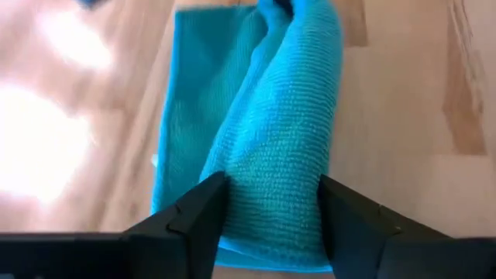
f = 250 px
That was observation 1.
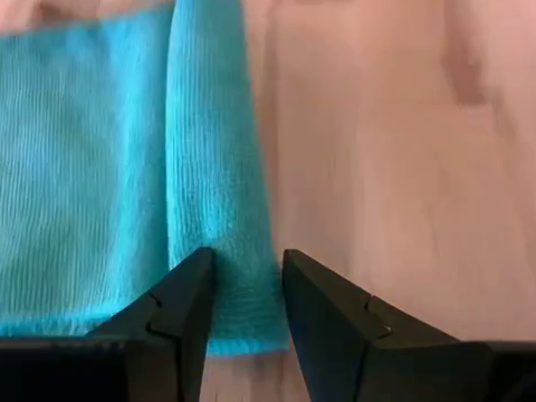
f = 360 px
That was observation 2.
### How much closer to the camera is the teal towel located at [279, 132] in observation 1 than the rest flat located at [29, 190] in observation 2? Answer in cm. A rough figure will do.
4 cm

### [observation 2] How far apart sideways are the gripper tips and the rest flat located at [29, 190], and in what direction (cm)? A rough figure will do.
left by 9 cm

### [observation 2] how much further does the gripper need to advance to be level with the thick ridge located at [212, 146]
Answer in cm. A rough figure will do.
2 cm

